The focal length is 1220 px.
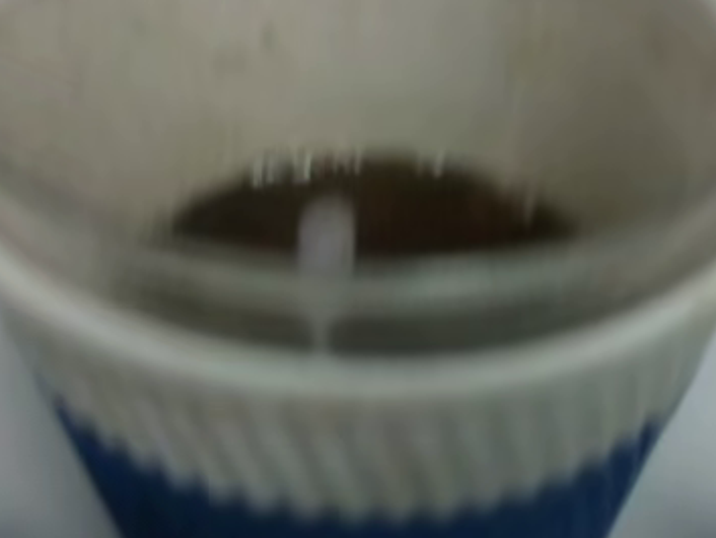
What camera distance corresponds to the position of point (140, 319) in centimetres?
9.3

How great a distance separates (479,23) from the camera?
14.9 cm

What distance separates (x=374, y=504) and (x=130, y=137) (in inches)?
2.53

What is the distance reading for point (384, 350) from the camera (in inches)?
3.52

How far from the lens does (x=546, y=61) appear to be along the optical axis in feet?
0.483

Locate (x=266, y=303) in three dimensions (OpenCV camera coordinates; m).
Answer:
(-0.006, 0.002, 0.088)

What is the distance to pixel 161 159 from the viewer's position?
154mm

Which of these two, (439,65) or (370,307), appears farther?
(439,65)

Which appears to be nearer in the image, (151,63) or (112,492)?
(112,492)

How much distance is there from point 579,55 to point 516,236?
2.5 centimetres

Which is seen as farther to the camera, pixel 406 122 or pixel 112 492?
pixel 406 122

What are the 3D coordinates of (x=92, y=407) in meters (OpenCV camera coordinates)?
(-0.022, 0.012, 0.104)

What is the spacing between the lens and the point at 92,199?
0.145 meters

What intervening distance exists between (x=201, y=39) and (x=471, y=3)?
0.033 m

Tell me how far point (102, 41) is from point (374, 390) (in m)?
0.066

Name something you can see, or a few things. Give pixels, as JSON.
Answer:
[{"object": "cup", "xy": [351, 279]}]

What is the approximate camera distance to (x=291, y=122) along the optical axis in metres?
0.161

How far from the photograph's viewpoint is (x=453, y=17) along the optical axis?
0.490 ft
